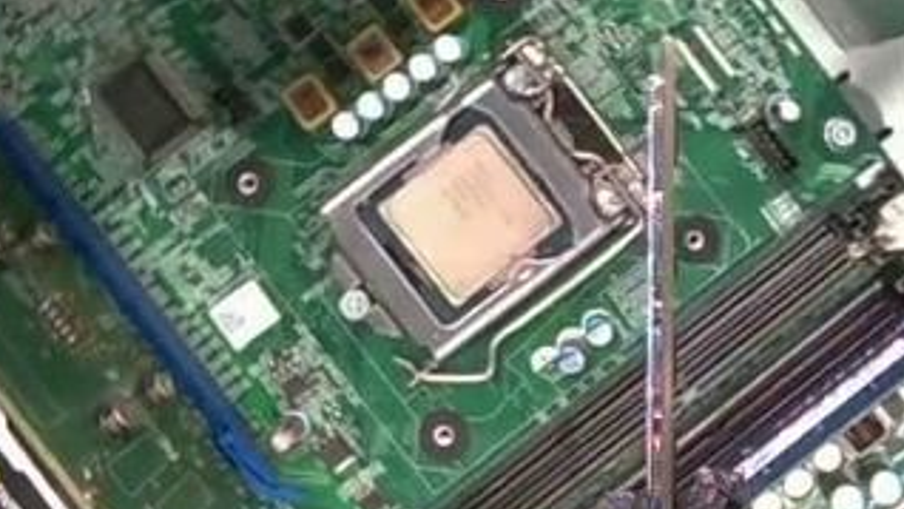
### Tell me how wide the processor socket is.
roughly 1.9 in

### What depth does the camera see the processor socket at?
Roughly 10.3 in.

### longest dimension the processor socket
I make the processor socket about 2.7 in.

